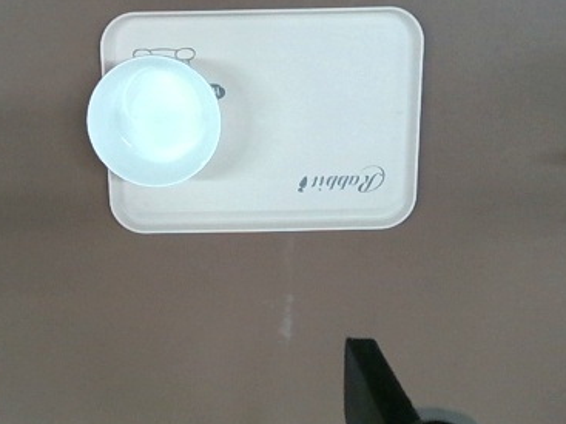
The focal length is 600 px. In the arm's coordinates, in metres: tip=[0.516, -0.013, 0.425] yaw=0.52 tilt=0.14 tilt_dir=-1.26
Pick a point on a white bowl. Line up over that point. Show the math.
White bowl: pixel (153, 114)
Where the gripper would land: (208, 101)
Gap right in the image ≈ -0.053 m
Gap up in the image ≈ -0.019 m
Image right, in the arm's axes = (cos(yaw), sin(yaw)) = (cos(0.52), sin(0.52)) = (0.868, 0.497)
Image up, in the arm's axes = (-sin(yaw), cos(yaw)) = (-0.497, 0.868)
Move = gap right × image right + gap up × image up = -0.053 × (0.868, 0.497) + (-0.019) × (-0.497, 0.868) = (-0.037, -0.043) m
Goal = tip + move = (0.516, -0.013) + (-0.037, -0.043) = (0.479, -0.056) m
Distance to move = √((-0.037)² + (-0.043)²) = 0.057 m
Lined up to begin with (within 0.02 m)? 0.057 ≥ 0.02, so no
